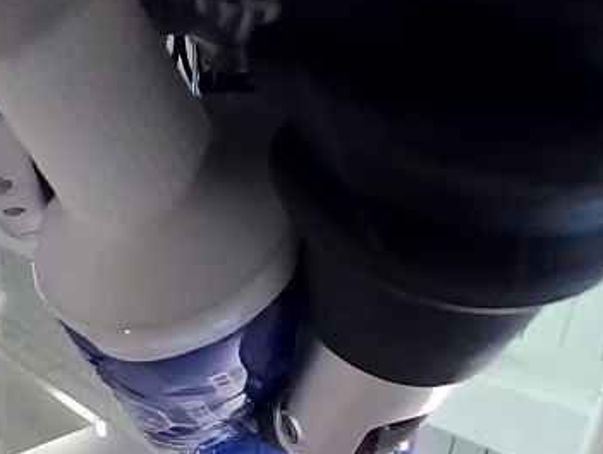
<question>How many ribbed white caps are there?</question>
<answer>There is one ribbed white cap.</answer>
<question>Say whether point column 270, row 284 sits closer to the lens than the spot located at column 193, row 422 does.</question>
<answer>yes</answer>
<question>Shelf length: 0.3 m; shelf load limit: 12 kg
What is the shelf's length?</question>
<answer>0.3 m</answer>
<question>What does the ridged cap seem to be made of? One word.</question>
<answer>Plastic</answer>
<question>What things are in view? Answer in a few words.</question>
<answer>A white-topped bottle with a blue label, and a black and silver device</answer>
